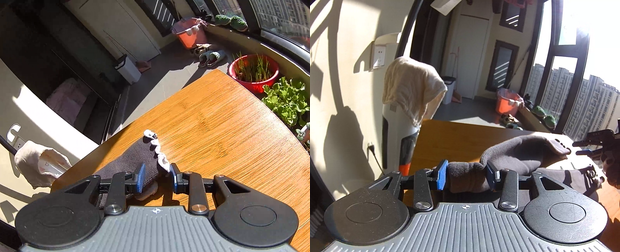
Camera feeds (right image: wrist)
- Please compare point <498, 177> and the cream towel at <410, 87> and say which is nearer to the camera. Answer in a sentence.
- Comparing point <498, 177> and the cream towel at <410, 87>, the smaller distance from the camera belongs to point <498, 177>.
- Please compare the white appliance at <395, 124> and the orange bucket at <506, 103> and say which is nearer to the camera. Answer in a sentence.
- Comparing the white appliance at <395, 124> and the orange bucket at <506, 103>, the smaller distance from the camera belongs to the white appliance.
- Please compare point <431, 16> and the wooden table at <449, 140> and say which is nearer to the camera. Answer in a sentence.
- Comparing point <431, 16> and the wooden table at <449, 140>, the smaller distance from the camera belongs to the wooden table at <449, 140>.
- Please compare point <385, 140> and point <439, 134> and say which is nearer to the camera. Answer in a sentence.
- Comparing point <385, 140> and point <439, 134>, the smaller distance from the camera belongs to point <439, 134>.
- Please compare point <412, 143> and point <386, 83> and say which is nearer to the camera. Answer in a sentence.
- Comparing point <412, 143> and point <386, 83>, the smaller distance from the camera belongs to point <386, 83>.
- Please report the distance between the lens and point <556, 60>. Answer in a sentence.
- Looking through the camera, point <556, 60> is about 152.5 cm away.
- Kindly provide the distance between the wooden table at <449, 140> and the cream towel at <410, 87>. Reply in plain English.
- Straight-line distance, the wooden table at <449, 140> to the cream towel at <410, 87>: 18.3 cm.
